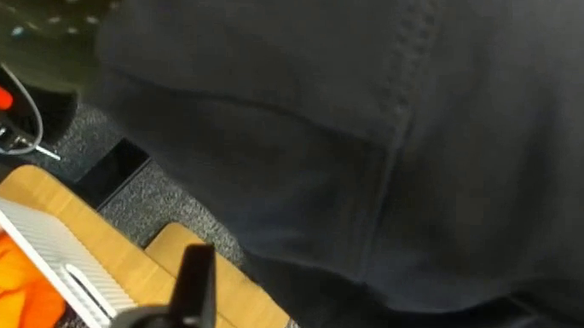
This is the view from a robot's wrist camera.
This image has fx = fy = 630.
[INFO] camera-nearest of point (270,325) and point (112,59): point (112,59)
[INFO] nearest to cam (point (390,155)|point (43,251)): point (390,155)
[INFO] lens-to-point (546,285) distance: 4.4 in
